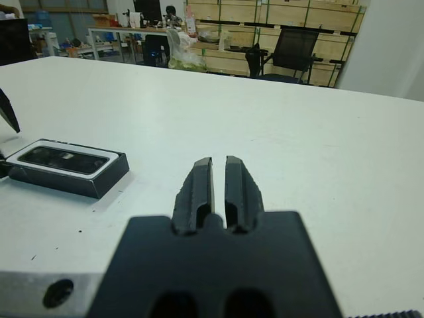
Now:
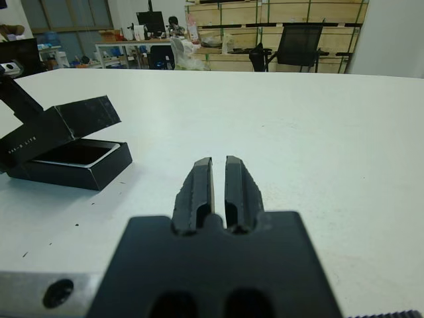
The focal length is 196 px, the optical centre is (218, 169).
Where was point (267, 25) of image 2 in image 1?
[266, 26]
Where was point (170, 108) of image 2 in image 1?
[166, 113]
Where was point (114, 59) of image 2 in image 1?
[106, 45]
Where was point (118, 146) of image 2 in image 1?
[117, 156]
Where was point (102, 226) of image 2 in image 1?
[103, 234]
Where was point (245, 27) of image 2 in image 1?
[243, 25]
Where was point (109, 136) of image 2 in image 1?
[106, 140]
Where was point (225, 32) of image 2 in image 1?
[223, 29]
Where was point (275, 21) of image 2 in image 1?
[274, 23]
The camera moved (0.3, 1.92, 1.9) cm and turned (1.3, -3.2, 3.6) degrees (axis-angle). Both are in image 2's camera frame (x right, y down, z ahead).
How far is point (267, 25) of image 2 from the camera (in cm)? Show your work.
Same point in image 1: (266, 26)
Lens distortion: small
With the camera's turn undone = (266, 26) rotated by (-1.3, 3.2, -3.6) degrees = (268, 28)
Parallax in y = 28 − 25 = 3 px, too small to triangulate
Depth ≈ 232.5 cm
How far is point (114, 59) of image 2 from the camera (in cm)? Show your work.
Same point in image 1: (106, 45)
Lens distortion: small
With the camera's turn undone = (106, 45) rotated by (-1.3, 3.2, -3.6) degrees = (114, 61)
Parallax in y = 61 − 59 = 2 px, too small to triangulate
Depth ≈ 453.5 cm
